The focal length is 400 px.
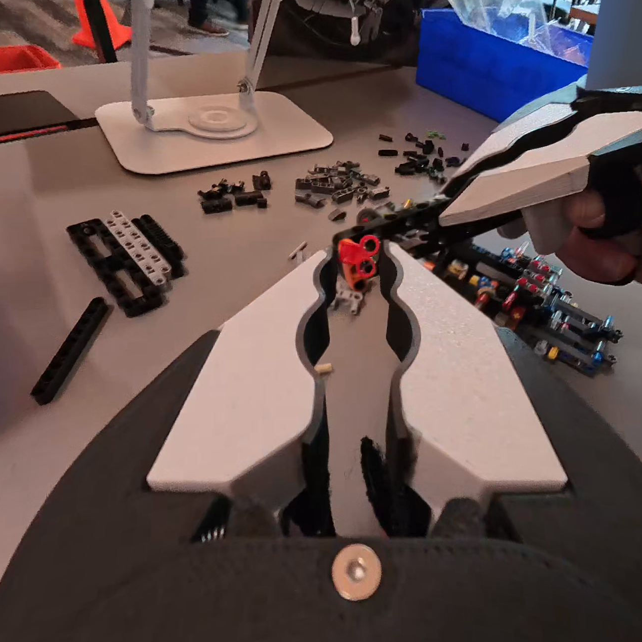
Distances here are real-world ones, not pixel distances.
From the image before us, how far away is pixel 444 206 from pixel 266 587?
0.537 ft

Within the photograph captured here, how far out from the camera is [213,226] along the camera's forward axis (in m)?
0.340

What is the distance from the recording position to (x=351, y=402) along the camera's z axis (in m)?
0.239

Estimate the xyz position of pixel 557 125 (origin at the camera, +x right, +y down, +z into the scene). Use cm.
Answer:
(11.9, -9.8, 18.4)

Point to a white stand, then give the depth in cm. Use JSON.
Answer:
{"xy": [212, 129], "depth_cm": 43.3}

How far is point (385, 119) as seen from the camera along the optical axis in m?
0.523

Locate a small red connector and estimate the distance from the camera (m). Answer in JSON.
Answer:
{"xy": [360, 249], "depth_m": 0.145}

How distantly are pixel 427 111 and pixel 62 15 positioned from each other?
152.80 inches

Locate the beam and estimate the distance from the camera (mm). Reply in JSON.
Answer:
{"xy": [391, 222], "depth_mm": 170}

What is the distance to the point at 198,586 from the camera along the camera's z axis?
0.171 ft

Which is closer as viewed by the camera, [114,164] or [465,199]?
[465,199]

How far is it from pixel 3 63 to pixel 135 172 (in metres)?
2.158

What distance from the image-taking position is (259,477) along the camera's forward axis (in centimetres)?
6.8

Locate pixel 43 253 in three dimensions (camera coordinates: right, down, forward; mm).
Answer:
(-193, -50, 304)

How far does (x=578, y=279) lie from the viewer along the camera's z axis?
32.8 centimetres

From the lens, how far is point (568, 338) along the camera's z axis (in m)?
0.269

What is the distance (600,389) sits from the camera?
25.4cm
